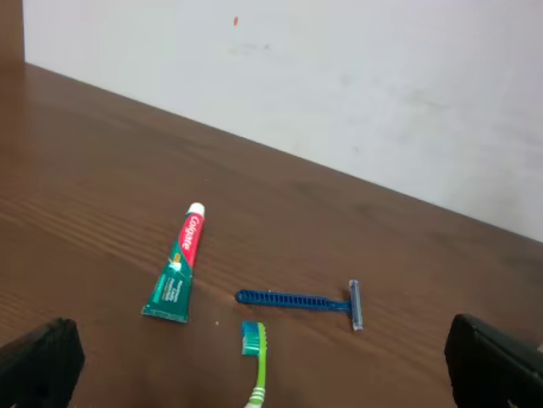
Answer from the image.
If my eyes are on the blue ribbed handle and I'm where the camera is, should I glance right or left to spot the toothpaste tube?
left
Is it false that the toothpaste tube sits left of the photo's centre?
no
